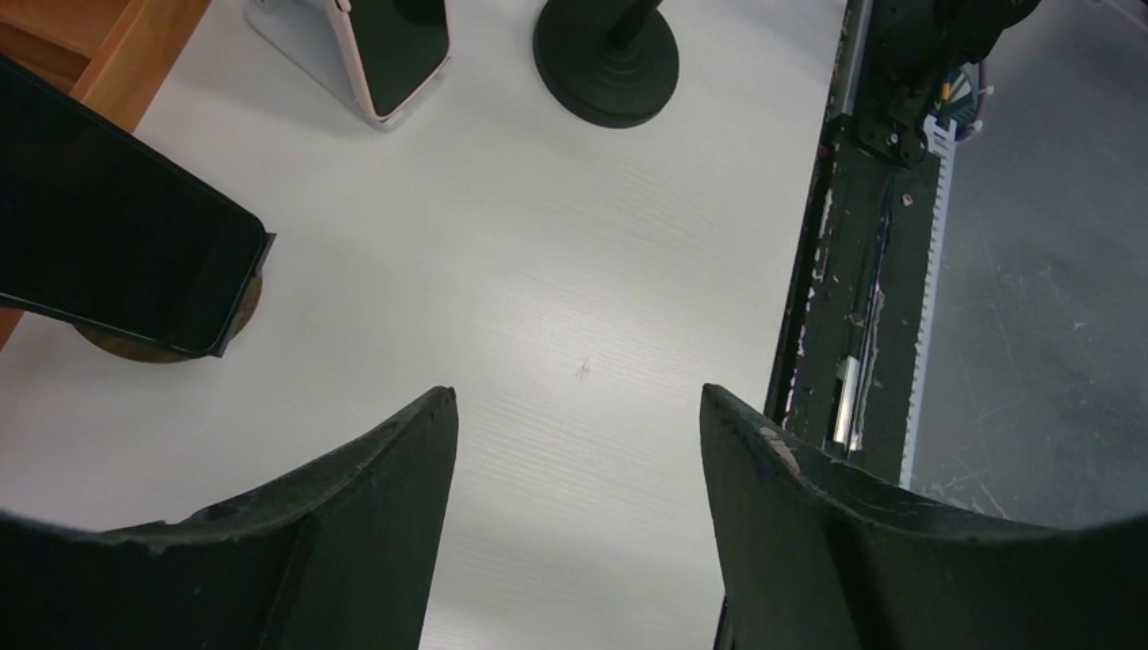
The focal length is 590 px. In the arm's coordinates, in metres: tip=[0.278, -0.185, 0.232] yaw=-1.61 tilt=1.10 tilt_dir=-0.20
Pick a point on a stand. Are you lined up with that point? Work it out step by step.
Stand: pixel (604, 48)
Where the gripper would land if lowered vertically: (475, 425)
Offset right in the image ≈ 0.085 m
Offset up in the image ≈ 0.269 m
Image right, in the arm's axes = (cos(yaw), sin(yaw)) = (cos(-1.61), sin(-1.61)) = (-0.039, -0.999)
Image up, in the arm's axes = (-sin(yaw), cos(yaw)) = (0.999, -0.039)
Move = offset right × image right + offset up × image up = 0.085 × (-0.039, -0.999) + 0.269 × (0.999, -0.039) = (0.265, -0.095) m
Target = tip + move = (0.278, -0.185) + (0.265, -0.095) = (0.543, -0.280) m
Length of the move = √(0.265² + (-0.095)²) = 0.282 m
Lined up (within 0.02 m)? 0.282 ≥ 0.02, so no
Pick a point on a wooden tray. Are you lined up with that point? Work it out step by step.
Wooden tray: pixel (108, 50)
Where the gripper would land if lowered vertically: (475, 425)
Offset right in the image ≈ -0.189 m
Offset up in the image ≈ 0.180 m
Image right, in the arm's axes = (cos(yaw), sin(yaw)) = (cos(-1.61), sin(-1.61)) = (-0.039, -0.999)
Image up, in the arm's axes = (-sin(yaw), cos(yaw)) = (0.999, -0.039)
Move = offset right × image right + offset up × image up = -0.189 × (-0.039, -0.999) + 0.180 × (0.999, -0.039) = (0.187, 0.182) m
Target = tip + move = (0.278, -0.185) + (0.187, 0.182) = (0.465, -0.003) m
Length of the move = √(0.187² + 0.182²) = 0.261 m
Lined up (within 0.02 m)? 0.261 ≥ 0.02, so no
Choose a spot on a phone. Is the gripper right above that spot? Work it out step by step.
Phone: pixel (133, 249)
Where the gripper would land if lowered vertically: (475, 425)
Offset right in the image ≈ -0.151 m
Offset up in the image ≈ 0.067 m
Image right, in the arm's axes = (cos(yaw), sin(yaw)) = (cos(-1.61), sin(-1.61)) = (-0.039, -0.999)
Image up, in the arm's axes = (-sin(yaw), cos(yaw)) = (0.999, -0.039)
Move = offset right × image right + offset up × image up = -0.151 × (-0.039, -0.999) + 0.067 × (0.999, -0.039) = (0.073, 0.148) m
Target = tip + move = (0.278, -0.185) + (0.073, 0.148) = (0.351, -0.037) m
Length of the move = √(0.073² + 0.148²) = 0.165 m
Lined up (within 0.02 m)? 0.165 ≥ 0.02, so no
